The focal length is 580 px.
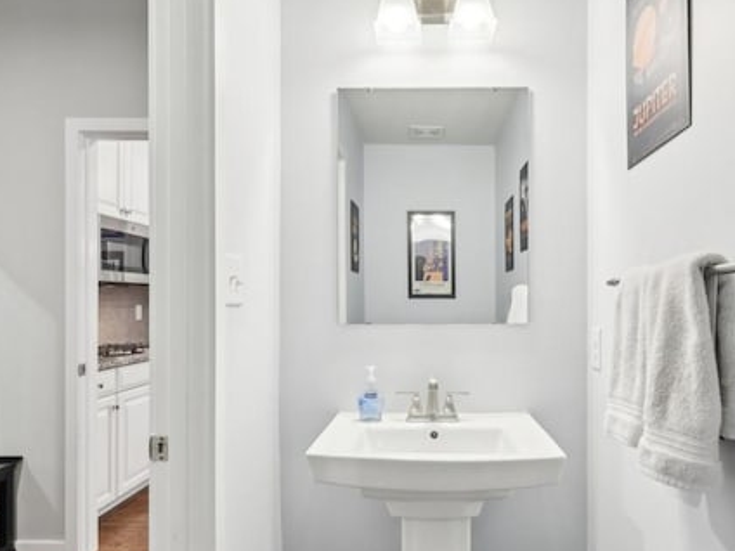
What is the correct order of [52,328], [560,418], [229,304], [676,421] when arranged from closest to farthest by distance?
[676,421], [229,304], [560,418], [52,328]

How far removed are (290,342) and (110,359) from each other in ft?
6.45

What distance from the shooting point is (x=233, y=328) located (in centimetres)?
148

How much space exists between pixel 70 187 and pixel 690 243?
8.99 feet

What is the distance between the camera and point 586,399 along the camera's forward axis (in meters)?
1.87

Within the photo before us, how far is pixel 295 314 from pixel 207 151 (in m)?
0.77

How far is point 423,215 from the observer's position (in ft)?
6.58

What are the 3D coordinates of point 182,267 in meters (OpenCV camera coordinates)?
(-0.40, -0.01, 1.33)

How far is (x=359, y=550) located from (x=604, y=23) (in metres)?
1.86

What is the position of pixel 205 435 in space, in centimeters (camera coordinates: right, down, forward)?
(-35, 35, 131)

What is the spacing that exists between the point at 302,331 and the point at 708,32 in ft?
4.64

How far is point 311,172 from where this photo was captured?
2.01 metres

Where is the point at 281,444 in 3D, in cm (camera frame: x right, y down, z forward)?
(-28, 56, 196)

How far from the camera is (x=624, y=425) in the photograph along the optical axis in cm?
114

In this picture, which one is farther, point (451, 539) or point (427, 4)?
point (427, 4)

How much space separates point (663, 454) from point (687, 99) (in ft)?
2.39

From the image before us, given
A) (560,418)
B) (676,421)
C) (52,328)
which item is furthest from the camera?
(52,328)

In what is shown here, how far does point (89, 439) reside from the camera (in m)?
2.96

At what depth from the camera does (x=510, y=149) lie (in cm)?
196

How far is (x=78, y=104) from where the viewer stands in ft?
9.81

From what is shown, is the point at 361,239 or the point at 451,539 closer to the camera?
the point at 451,539

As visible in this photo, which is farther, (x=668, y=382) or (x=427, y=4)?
(x=427, y=4)

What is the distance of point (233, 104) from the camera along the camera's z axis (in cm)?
151
